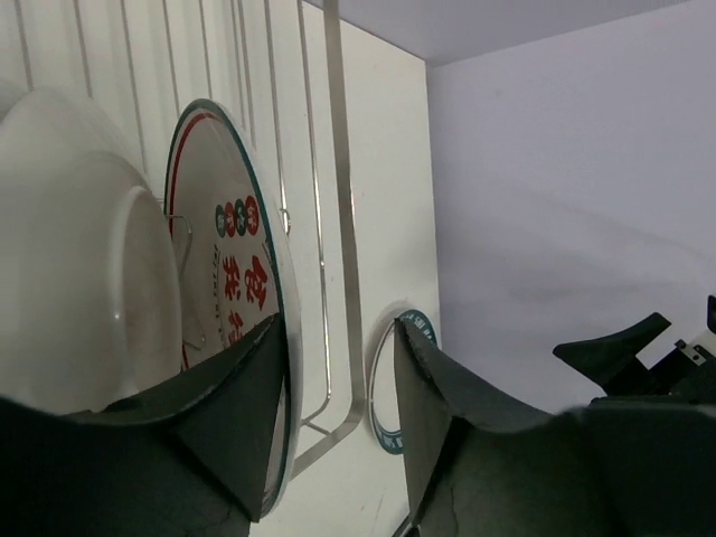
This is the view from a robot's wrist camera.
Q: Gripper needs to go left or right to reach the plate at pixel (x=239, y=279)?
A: Left
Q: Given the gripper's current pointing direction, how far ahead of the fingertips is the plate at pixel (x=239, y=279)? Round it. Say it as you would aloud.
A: Three centimetres
